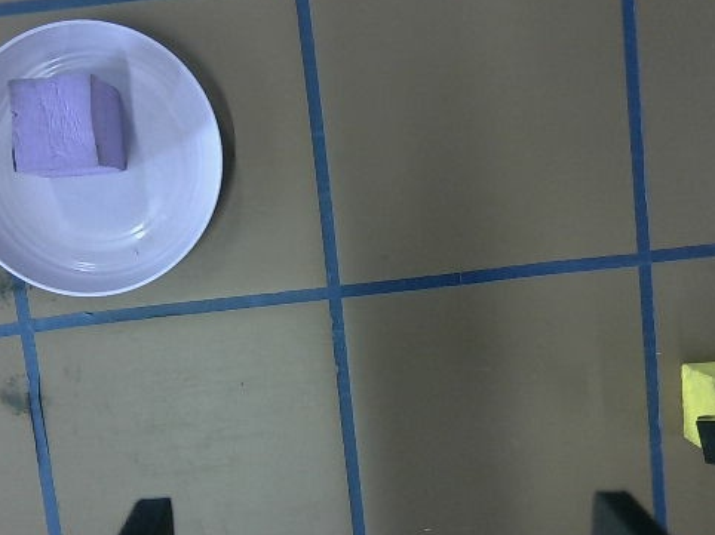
depth at the purple block near [64, 126] (cm) = 44.3
depth reading for point [653, 288] (cm) = 53.8
point [350, 494] to the purple block near [64, 126] dist (cm) = 34.4
range to the plate near [129, 227] (cm) = 51.1
point [422, 507] depth (cm) = 54.5
point [350, 494] camera distance (cm) = 54.2
depth at point [169, 454] (cm) = 53.3
point [235, 36] z distance from camera (cm) = 50.7
